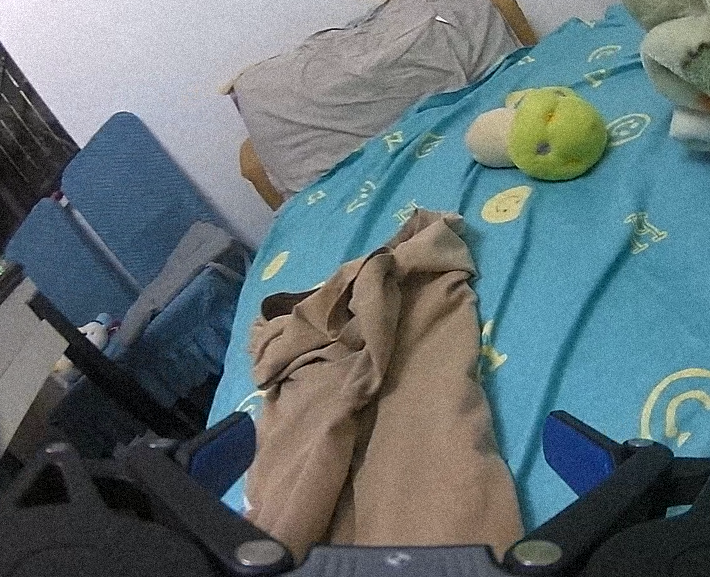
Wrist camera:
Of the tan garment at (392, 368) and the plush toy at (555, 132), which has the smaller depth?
the tan garment
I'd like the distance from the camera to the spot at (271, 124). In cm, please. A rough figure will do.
111 cm
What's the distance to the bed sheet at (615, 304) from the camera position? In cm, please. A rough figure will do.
33 cm
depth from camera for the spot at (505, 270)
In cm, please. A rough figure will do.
43 cm
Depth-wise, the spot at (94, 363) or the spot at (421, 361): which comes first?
the spot at (421, 361)
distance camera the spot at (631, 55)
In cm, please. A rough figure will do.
62 cm
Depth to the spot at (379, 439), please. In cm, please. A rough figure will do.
33 cm
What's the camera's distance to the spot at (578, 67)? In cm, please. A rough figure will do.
73 cm
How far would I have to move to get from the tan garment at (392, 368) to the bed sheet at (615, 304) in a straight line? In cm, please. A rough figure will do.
19 cm
